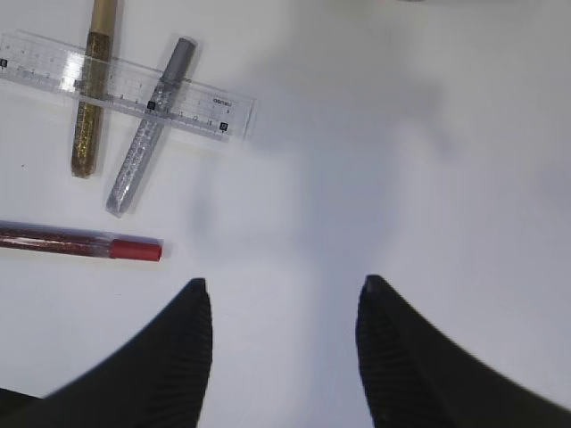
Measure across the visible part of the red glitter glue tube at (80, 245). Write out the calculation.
True span ≈ 1.9 cm
Endpoints: (79, 255), (82, 229)
Span in pixels = √((82 - 79)² + (255 - 229)²) = 26 px
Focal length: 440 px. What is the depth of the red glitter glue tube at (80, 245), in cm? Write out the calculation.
Depth = focal length × true span / span in pixels = 440 × 1.9 / 26 = 32.2 cm
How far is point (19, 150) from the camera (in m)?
0.31
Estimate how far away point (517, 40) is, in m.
0.32
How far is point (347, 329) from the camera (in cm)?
32.6
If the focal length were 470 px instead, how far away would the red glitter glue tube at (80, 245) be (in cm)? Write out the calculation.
Depth = focal length × true span / span in pixels = 470 × 1.9 / 26 = 34.3 cm
